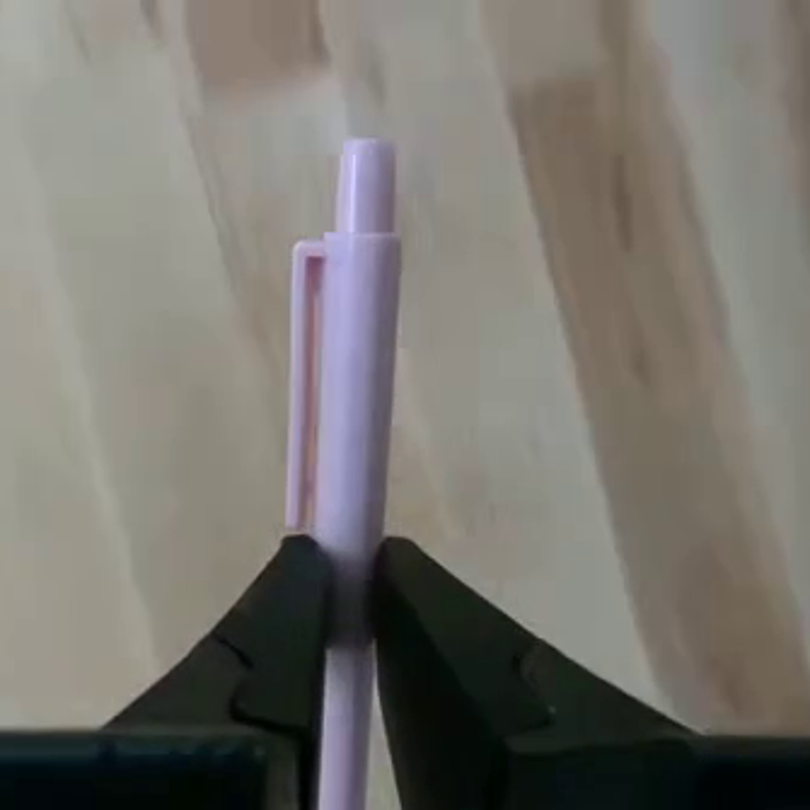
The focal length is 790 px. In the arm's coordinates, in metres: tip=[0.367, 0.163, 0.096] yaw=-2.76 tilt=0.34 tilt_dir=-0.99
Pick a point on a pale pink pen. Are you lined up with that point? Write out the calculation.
Pale pink pen: pixel (344, 363)
Going straight down, the gripper lands at: (356, 505)
Error right in the picture ≈ -0.002 m
Error up in the picture ≈ 0.029 m
Picture right, in the arm's axes = (cos(yaw), sin(yaw)) = (cos(-2.76), sin(-2.76)) = (-0.928, -0.372)
Picture up, in the arm's axes = (-sin(yaw), cos(yaw)) = (0.372, -0.928)
Move = error right × picture right + error up × picture up = -0.002 × (-0.928, -0.372) + 0.029 × (0.372, -0.928) = (0.013, -0.026) m
Target = tip + move = (0.367, 0.163) + (0.013, -0.026) = (0.380, 0.137) m
Length of the move = √(0.013² + (-0.026)²) = 0.029 m
Lined up (within 0.02 m)? 0.029 ≥ 0.02, so no
